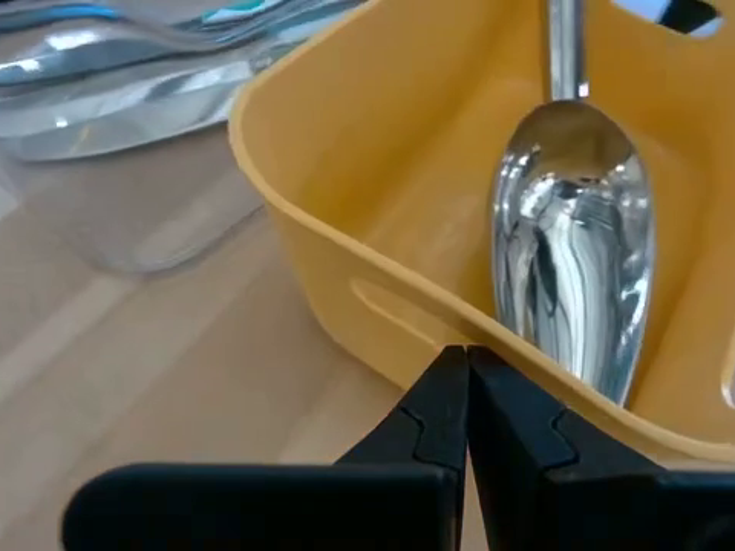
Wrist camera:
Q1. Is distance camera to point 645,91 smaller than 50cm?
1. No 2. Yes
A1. 2

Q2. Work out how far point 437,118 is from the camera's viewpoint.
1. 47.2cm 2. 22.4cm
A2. 2

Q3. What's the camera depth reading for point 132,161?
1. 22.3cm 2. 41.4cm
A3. 1

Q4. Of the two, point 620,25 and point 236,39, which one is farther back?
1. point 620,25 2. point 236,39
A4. 2

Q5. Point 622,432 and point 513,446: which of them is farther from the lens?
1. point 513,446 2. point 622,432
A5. 2

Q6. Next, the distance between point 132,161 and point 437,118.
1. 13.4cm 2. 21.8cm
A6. 1

